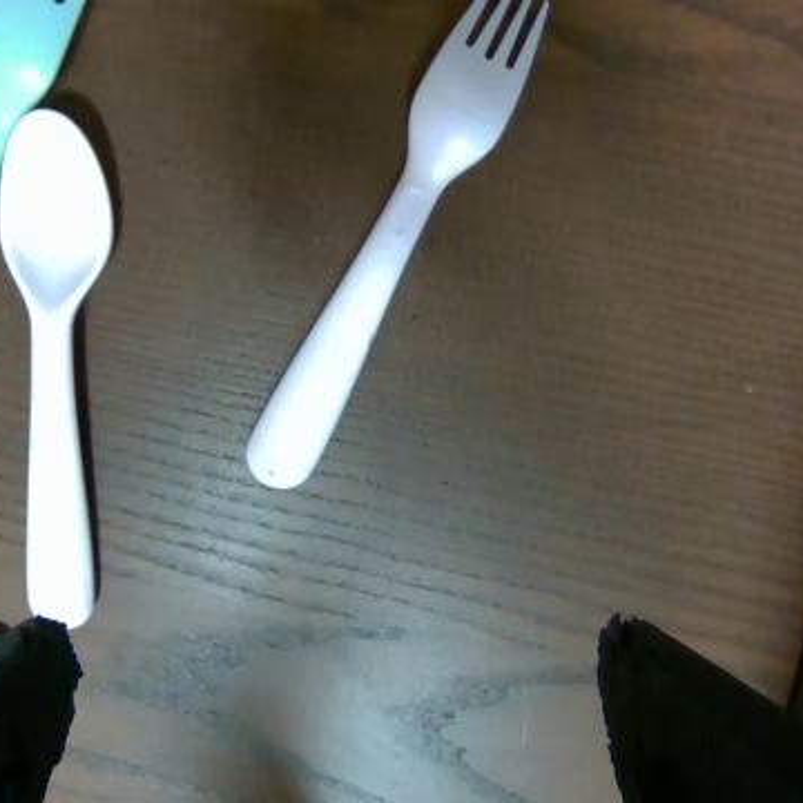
Question: Give the end-effector-frame move to the white serving spoon at (59, 224), all three parts.
Answer: left by 76 millimetres; up by 27 millimetres; forward by 136 millimetres

Question: To center the gripper on the fork at (469, 90), go left or right?
Answer: right

Question: How far should I advance the hand so its fingertips are level with the fork at (469, 90)?
Answer: roughly 139 millimetres

Question: how about the fork at (469, 90), up or down from the gripper axis in the gripper cam?
Answer: up

